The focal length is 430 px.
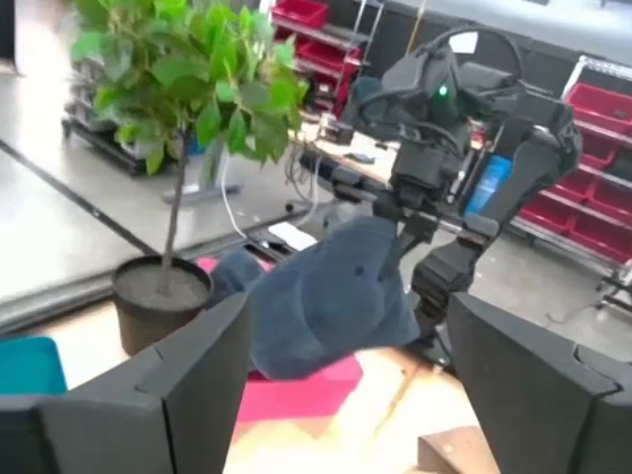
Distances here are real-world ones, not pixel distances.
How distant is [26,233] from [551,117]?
7.863 ft

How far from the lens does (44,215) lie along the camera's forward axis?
234.1 cm

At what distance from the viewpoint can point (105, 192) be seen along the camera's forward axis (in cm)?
277.9

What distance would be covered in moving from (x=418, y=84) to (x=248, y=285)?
29.9cm

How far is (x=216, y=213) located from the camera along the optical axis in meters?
2.994

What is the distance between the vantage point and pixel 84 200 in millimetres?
2609

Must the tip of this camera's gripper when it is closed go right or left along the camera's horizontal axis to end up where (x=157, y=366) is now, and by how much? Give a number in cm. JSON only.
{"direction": "left", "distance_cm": 3.5}

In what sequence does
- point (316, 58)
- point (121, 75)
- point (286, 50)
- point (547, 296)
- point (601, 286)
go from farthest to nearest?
point (316, 58) > point (601, 286) > point (547, 296) > point (286, 50) > point (121, 75)

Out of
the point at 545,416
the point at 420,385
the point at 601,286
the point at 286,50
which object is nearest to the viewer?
the point at 545,416

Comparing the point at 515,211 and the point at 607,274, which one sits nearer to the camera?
the point at 515,211

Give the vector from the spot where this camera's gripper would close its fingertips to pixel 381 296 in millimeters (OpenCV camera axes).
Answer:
(45, 31, 251)

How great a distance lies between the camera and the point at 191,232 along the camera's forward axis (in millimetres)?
2669

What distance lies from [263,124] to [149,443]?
36.9 cm

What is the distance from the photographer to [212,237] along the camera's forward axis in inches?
106.13

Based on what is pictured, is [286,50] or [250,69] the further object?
[286,50]

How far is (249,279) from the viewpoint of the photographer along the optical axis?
533 millimetres

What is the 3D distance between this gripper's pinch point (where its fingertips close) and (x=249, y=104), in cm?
30.8

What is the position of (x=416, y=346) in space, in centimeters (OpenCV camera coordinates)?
(16.6, 18.1, 70.0)

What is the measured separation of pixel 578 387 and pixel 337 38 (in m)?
5.012

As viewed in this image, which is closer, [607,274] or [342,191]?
[342,191]

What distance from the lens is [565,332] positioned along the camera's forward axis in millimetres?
2850

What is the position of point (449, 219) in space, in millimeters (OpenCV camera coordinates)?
(139, -18, 445)

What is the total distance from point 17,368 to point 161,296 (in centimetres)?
15.8

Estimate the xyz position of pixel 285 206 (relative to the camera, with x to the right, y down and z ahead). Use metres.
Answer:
(-0.243, -0.241, 3.335)

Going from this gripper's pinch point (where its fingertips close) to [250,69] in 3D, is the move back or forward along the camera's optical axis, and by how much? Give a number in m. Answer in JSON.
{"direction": "forward", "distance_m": 0.269}

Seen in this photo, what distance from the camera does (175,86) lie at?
35.1 centimetres

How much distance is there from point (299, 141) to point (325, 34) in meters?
2.964
